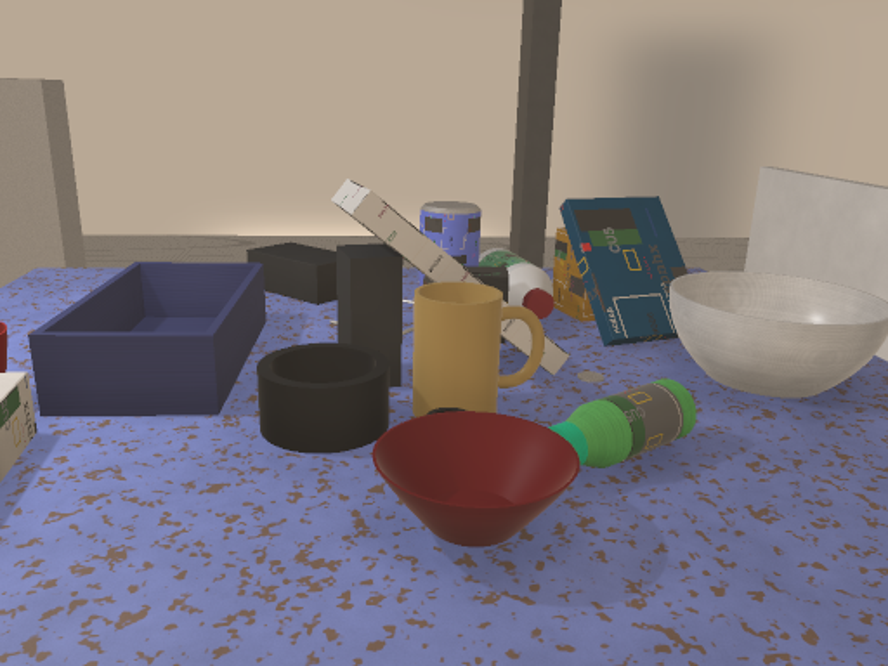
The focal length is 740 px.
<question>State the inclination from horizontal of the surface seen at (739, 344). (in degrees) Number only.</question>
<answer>73</answer>
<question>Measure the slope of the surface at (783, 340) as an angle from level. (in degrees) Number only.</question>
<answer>80</answer>
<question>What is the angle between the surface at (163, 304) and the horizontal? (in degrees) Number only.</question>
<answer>90</answer>
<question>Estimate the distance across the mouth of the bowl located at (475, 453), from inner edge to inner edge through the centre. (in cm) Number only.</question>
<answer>11</answer>
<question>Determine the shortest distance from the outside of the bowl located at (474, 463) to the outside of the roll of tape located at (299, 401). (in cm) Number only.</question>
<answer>6</answer>
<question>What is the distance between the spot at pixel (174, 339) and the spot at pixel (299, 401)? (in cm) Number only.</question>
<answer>12</answer>
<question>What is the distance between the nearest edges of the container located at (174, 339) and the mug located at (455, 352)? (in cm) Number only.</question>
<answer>15</answer>
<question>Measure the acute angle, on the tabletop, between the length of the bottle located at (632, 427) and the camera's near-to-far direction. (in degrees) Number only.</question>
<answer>52</answer>
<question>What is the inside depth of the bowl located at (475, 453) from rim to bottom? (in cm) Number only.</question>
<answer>4</answer>
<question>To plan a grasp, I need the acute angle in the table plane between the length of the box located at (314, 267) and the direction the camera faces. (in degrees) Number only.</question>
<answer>53</answer>
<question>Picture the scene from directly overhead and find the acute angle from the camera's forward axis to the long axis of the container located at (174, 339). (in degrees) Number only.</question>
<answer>5</answer>
